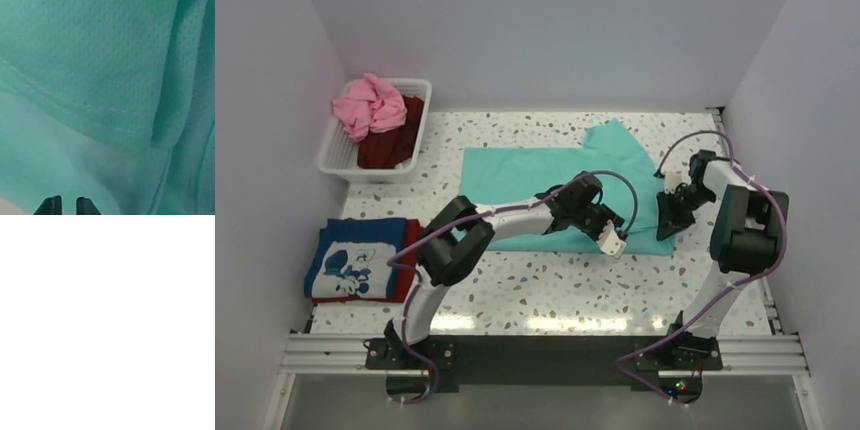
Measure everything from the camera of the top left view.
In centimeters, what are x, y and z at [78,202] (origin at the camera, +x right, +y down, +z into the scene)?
(-0.9, 3.0, 13.5)

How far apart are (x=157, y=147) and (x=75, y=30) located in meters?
0.046

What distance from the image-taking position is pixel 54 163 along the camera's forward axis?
0.165 metres

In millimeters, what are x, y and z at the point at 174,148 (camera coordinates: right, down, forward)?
(20, 13, 137)

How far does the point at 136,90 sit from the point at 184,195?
0.052 metres

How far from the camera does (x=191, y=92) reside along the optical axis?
119 millimetres

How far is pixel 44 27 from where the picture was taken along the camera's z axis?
0.105 meters

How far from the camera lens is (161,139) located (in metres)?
0.128

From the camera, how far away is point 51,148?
0.162 metres

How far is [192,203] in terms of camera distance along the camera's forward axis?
0.486ft

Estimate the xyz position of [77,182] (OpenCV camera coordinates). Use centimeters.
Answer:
(-1.1, 2.8, 16.5)

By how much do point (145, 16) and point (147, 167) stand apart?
0.186ft

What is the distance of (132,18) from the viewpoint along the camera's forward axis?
0.332 ft

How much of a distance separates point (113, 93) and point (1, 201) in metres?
0.118

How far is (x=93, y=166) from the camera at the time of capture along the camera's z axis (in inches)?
6.13

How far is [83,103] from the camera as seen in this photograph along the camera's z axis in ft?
0.382
